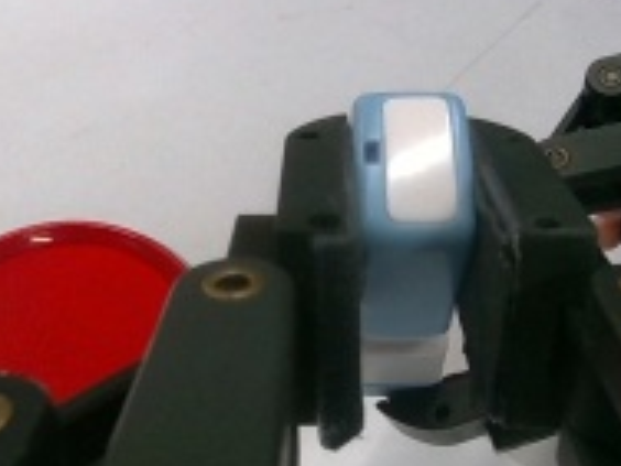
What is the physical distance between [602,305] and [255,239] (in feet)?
0.146

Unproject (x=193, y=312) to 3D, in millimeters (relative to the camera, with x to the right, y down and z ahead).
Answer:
(-12, 9, 78)

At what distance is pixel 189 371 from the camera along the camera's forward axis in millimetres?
69

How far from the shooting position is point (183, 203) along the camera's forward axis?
255 millimetres

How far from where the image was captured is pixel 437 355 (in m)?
0.122

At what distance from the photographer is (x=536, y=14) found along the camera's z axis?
407 mm

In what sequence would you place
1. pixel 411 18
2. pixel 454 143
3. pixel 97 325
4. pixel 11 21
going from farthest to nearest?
pixel 411 18 → pixel 11 21 → pixel 97 325 → pixel 454 143

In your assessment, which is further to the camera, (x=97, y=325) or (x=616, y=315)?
(x=97, y=325)

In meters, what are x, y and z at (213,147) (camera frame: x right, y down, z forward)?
(-0.037, -0.033, 0.279)

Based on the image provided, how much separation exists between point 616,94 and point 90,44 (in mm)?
229

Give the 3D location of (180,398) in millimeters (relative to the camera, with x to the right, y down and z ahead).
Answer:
(-12, 15, 66)

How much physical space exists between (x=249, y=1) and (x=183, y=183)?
0.134 metres

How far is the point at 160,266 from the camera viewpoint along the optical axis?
0.217 m

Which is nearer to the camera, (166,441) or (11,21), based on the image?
(166,441)

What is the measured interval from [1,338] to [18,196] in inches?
2.62

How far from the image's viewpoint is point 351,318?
8.8cm

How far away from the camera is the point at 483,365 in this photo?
0.094m

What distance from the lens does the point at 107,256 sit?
0.217 meters

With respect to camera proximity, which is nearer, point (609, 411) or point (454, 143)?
point (609, 411)

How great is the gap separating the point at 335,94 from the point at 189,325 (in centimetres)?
25.3

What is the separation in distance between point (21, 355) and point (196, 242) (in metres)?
0.072

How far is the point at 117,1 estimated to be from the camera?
1.090ft

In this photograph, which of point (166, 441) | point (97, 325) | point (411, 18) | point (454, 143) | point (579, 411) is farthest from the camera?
point (411, 18)
